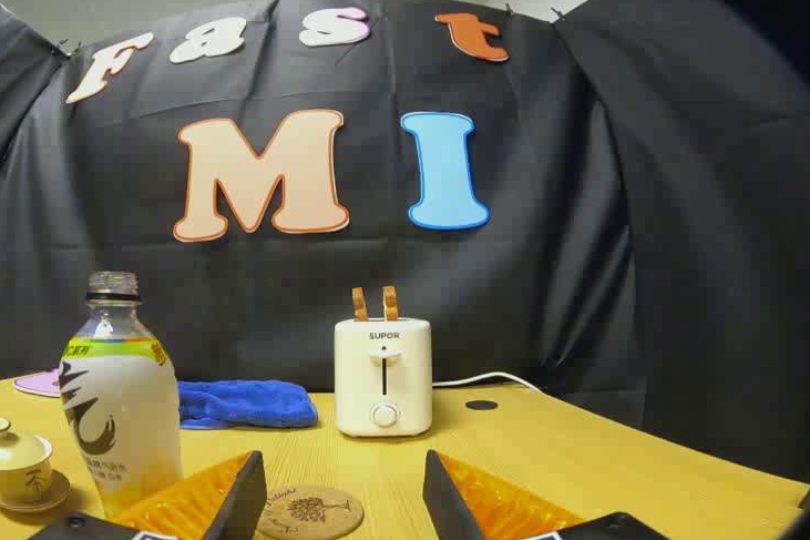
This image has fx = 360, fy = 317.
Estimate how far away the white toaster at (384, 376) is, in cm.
49.5
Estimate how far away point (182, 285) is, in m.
0.761
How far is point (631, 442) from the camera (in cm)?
32.8
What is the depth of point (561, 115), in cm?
71.4
